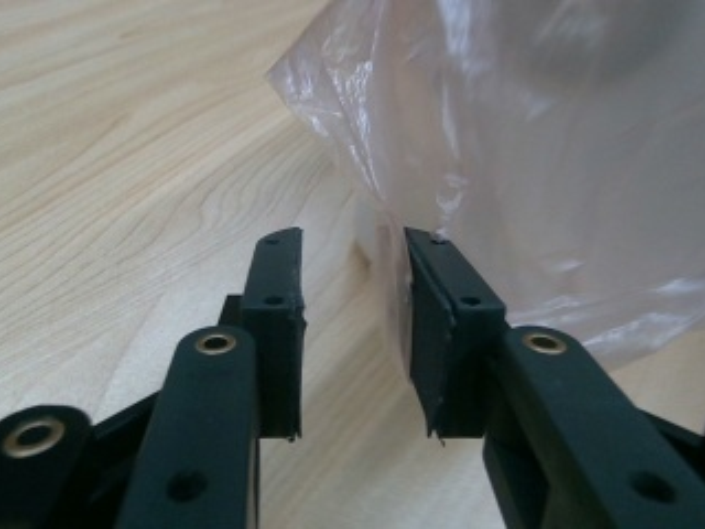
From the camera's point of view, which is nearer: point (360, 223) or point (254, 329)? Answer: point (254, 329)
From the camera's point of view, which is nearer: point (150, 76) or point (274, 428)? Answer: point (274, 428)
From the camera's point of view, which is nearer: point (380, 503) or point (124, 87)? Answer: point (380, 503)
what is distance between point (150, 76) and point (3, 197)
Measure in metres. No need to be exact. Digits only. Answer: 0.10
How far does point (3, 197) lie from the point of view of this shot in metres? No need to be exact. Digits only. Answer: 0.18
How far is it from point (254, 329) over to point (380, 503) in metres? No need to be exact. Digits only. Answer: 0.09
